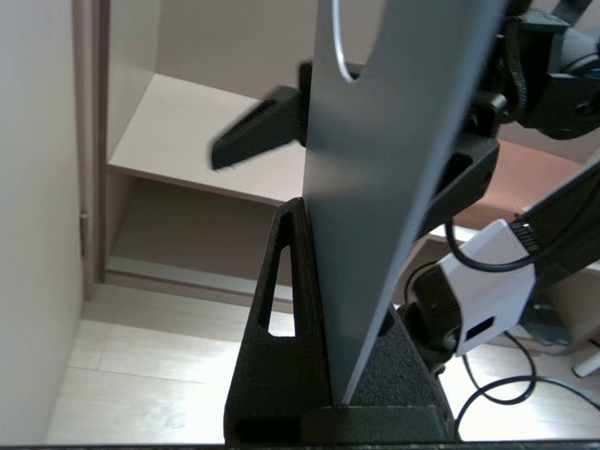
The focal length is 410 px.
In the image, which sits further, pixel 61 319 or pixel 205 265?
pixel 205 265

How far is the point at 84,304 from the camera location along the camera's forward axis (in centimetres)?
98.9

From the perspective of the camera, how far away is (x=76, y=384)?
86.0cm

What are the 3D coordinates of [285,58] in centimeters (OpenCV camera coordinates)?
(-4.1, -46.8, 115.0)

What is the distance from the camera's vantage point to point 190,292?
1.095 meters

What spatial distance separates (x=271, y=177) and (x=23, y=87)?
58.3 centimetres

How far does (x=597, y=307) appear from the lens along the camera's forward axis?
141.1cm

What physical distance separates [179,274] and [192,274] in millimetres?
36

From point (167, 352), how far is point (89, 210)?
15.57 inches

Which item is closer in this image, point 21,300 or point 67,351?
point 21,300

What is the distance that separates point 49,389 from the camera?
772 mm

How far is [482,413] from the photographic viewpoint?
120.1 centimetres

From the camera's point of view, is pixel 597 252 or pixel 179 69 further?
pixel 179 69

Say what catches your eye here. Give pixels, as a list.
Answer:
- sign (371, 175)

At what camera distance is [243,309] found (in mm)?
1144

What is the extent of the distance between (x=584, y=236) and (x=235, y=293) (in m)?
0.869

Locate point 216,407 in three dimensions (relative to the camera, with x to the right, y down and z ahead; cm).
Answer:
(-19.6, 42.9, 94.1)

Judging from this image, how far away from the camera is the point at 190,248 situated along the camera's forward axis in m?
1.160
